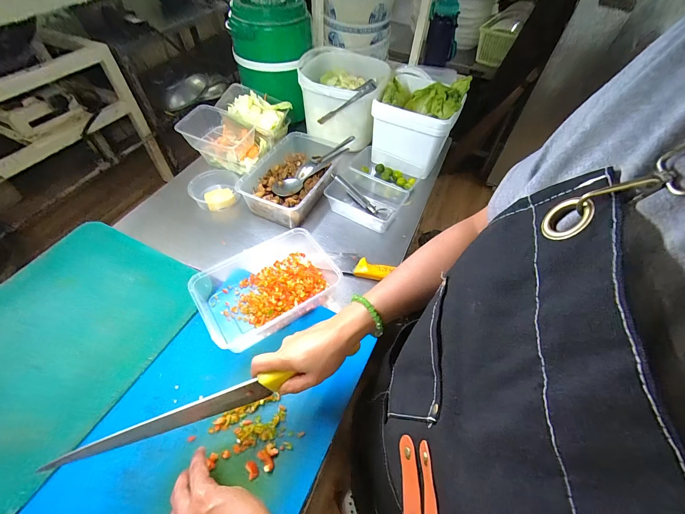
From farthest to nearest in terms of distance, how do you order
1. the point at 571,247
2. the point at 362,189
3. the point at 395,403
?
the point at 362,189 > the point at 395,403 > the point at 571,247

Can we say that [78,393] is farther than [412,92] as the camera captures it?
No

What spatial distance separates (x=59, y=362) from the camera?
464 millimetres

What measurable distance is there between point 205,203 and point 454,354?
2.076 ft

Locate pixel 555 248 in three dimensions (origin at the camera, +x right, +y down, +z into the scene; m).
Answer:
(0.124, -0.005, 0.176)

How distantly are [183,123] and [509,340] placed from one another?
0.828 meters

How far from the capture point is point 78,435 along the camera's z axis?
0.412 meters

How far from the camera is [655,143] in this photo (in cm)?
15.7

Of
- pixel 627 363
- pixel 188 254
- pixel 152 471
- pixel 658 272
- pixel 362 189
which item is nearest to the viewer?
pixel 627 363

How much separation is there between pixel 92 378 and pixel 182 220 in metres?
0.364

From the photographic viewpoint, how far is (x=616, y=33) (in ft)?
4.148

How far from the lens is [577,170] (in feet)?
0.638

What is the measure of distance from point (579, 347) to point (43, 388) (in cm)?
63.9

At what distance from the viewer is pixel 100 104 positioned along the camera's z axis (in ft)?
4.970

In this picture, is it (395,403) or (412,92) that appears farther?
(412,92)

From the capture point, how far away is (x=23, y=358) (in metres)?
0.464

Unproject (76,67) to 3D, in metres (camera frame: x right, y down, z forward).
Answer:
(-1.206, -0.857, 1.375)

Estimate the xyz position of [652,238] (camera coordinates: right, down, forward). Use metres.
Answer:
(0.151, -0.009, 0.148)

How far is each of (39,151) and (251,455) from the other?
67.45 inches

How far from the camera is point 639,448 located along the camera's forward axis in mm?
112

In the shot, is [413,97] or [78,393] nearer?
[78,393]

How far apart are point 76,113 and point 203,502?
179.1cm

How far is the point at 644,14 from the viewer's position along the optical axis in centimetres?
121.3
